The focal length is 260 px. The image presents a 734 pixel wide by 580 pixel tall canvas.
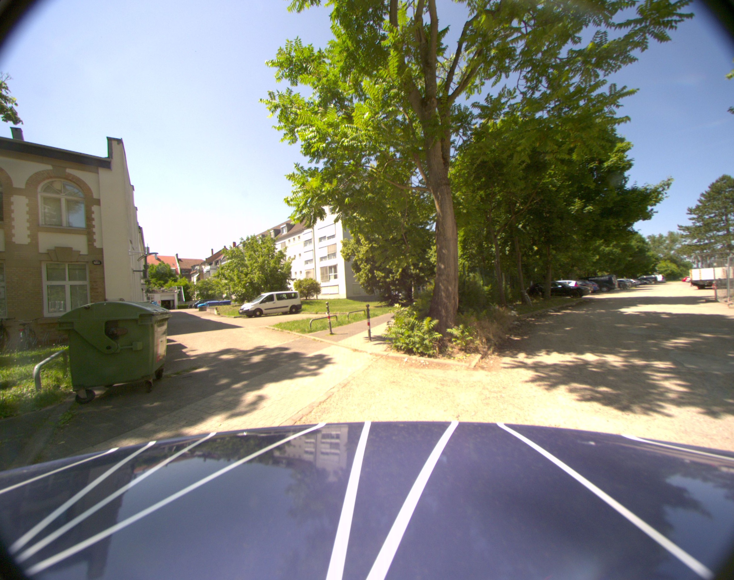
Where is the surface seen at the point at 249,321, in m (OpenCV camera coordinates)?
(-8.08, 1.92, 17.56)

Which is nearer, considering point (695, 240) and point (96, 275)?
point (96, 275)

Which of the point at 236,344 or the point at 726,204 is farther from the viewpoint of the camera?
the point at 726,204

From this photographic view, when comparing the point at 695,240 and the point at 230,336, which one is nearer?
the point at 230,336

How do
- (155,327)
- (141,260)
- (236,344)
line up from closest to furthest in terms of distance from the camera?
1. (155,327)
2. (236,344)
3. (141,260)

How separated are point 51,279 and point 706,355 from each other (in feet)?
68.0

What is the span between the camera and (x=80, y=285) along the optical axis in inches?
432

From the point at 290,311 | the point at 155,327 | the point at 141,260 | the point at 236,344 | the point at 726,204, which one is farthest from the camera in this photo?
the point at 726,204

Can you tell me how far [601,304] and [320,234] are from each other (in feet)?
114

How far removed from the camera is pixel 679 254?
4741 centimetres

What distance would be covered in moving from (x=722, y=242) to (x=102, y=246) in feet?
239

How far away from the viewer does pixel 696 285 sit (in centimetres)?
2520

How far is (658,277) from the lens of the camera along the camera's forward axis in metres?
76.9

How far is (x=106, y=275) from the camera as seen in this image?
11.2 meters

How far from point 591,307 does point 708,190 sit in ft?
189

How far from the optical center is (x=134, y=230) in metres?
15.8

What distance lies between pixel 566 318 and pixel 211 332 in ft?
50.3

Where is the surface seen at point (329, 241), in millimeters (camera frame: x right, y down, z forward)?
(-5959, -7863, 39641)

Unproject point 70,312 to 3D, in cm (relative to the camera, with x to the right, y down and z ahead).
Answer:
(-1250, 82, 1082)

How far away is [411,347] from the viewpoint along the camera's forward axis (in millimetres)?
5319

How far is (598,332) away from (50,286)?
19905 millimetres

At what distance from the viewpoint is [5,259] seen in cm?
960

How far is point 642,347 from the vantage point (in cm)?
586
